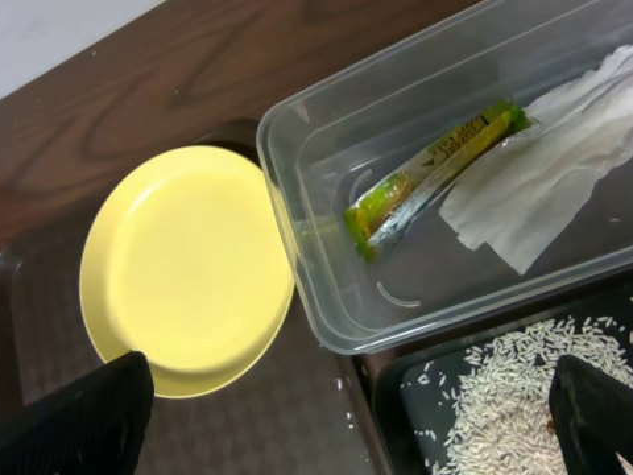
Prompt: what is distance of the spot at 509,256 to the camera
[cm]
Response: roughly 25.1 centimeters

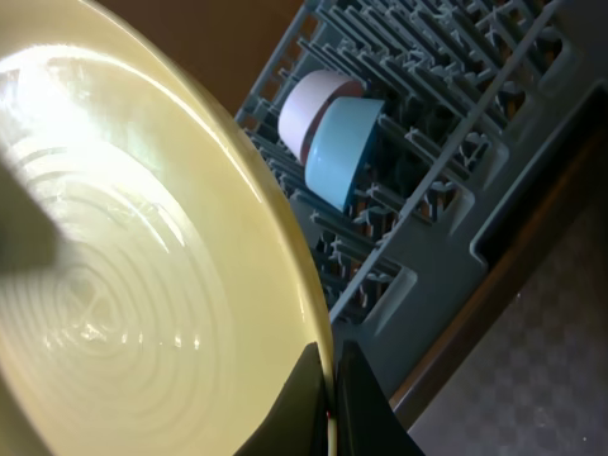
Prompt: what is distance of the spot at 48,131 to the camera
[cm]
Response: roughly 13.2 centimeters

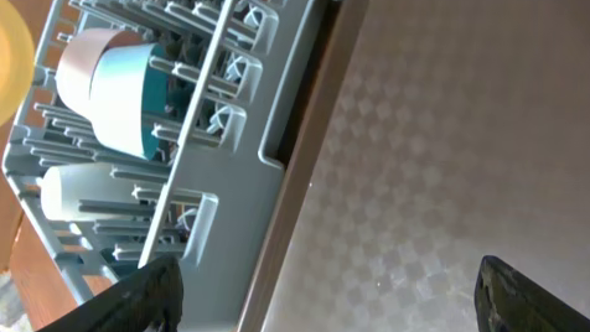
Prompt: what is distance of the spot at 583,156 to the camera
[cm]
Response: roughly 20.0 centimeters

